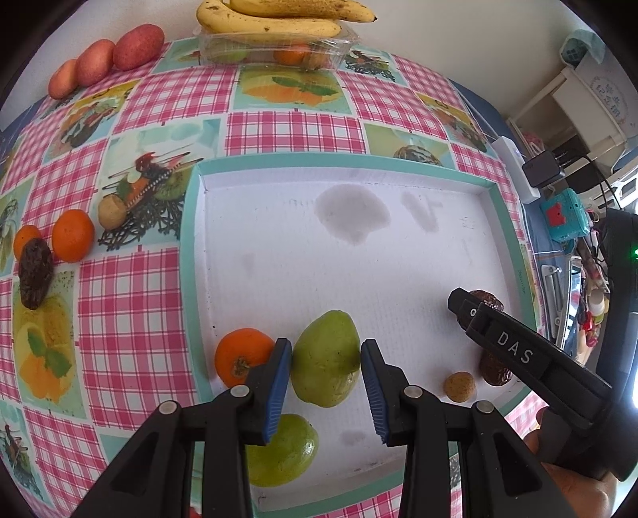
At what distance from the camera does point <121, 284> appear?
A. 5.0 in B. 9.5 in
A
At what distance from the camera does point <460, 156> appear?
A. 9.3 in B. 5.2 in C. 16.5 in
A
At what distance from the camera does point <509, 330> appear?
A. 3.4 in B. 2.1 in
A
